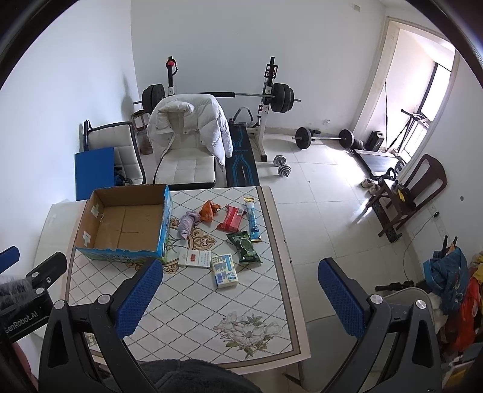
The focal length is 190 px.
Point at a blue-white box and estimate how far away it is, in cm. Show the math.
Position in the image: (224, 270)
Edge pixels: (213, 273), (234, 268)
Span in the image = sqrt((234 - 213)^2 + (273 - 268)^2) = 22 px
Actual span ≈ 6.4 cm
Distance from the camera = focal length * actual span / span in the image = 190 * 6.4 / 22 = 55.3 cm
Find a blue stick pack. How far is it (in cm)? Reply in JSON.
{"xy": [252, 218], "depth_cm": 66.3}
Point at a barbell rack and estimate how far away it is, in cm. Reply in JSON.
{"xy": [266, 97], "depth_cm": 169.7}
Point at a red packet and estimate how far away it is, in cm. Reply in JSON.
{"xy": [231, 218], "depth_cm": 65.6}
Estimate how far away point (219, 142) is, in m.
1.338
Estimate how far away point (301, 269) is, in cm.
131.1
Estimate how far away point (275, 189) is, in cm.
179.1
